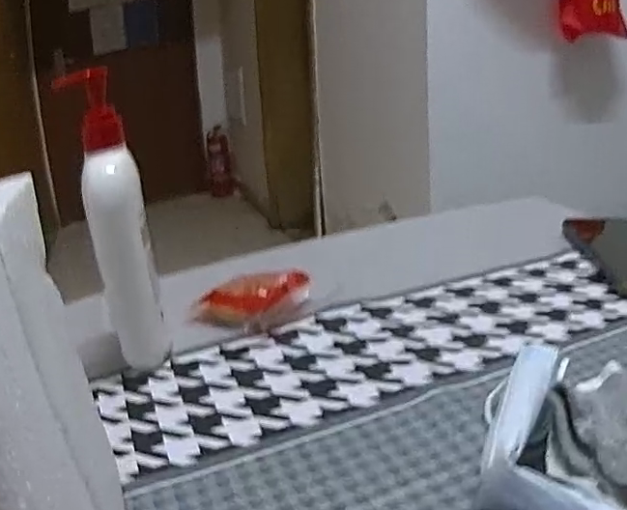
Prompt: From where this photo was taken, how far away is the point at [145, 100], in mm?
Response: Roughly 3663mm from the viewpoint.

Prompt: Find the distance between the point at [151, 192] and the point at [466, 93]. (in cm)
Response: It comes to 284.1cm.

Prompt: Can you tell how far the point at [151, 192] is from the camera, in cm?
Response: About 386.3cm from the camera.

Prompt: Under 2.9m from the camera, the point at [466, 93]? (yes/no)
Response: yes

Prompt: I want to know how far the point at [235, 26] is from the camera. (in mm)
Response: 3209mm.

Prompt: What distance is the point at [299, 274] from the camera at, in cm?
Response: It's about 45.3cm away.

